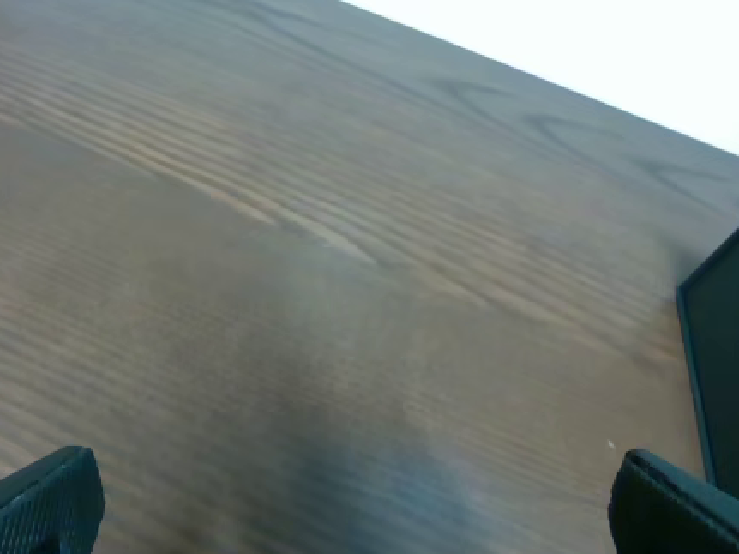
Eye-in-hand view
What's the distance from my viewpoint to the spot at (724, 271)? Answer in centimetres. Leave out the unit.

34.5

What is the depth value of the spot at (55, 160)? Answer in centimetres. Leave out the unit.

30.9

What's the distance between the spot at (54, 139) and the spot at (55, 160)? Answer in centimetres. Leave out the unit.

2.0

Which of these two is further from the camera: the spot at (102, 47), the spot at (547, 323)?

spot at (102, 47)

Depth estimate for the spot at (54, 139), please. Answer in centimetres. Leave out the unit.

32.0

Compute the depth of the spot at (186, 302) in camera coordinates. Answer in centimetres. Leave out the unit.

27.0

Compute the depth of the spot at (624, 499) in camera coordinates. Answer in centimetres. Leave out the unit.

9.3

